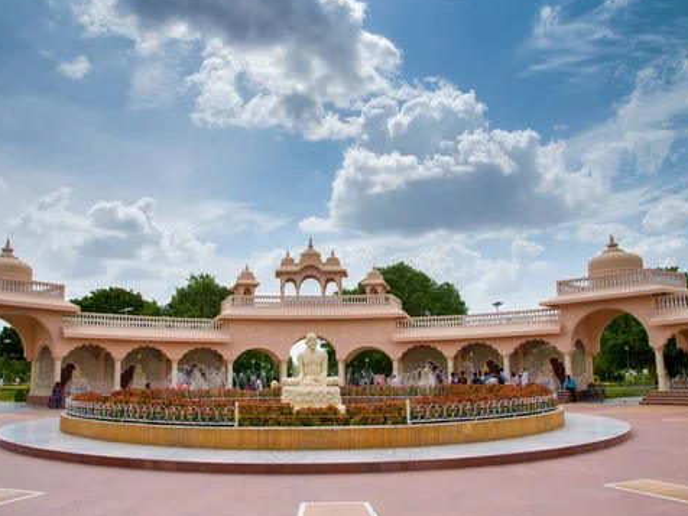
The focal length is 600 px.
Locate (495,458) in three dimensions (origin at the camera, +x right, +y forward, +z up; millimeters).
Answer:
(2285, 9208, -3058)

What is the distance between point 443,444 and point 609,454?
273 cm

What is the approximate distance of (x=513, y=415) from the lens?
11.8 meters

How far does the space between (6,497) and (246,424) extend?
422cm

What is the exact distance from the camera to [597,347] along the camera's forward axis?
89.9 feet

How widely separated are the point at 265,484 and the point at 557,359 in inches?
875

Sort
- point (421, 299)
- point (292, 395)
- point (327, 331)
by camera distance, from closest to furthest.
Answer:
point (292, 395) < point (327, 331) < point (421, 299)

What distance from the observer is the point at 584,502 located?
6788 millimetres

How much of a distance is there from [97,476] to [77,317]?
63.9 ft

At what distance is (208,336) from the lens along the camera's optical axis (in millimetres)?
27707

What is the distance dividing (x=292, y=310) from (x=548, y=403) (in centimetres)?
1672

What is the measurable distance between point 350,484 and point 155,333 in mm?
20935

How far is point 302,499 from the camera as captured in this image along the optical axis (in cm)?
694

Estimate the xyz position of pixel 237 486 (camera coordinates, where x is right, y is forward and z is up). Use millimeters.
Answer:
(-1386, 7680, -2973)

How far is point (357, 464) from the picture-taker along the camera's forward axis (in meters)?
8.55

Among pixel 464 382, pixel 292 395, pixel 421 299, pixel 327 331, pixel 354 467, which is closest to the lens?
pixel 354 467

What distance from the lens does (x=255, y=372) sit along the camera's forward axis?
46860mm

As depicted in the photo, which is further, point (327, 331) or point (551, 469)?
point (327, 331)

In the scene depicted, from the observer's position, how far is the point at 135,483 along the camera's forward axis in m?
7.77

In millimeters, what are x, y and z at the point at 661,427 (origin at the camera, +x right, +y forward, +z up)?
(7409, 14418, -3967)

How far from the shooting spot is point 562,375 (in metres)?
27.2

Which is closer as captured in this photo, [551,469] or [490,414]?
[551,469]

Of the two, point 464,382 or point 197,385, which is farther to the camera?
point 197,385
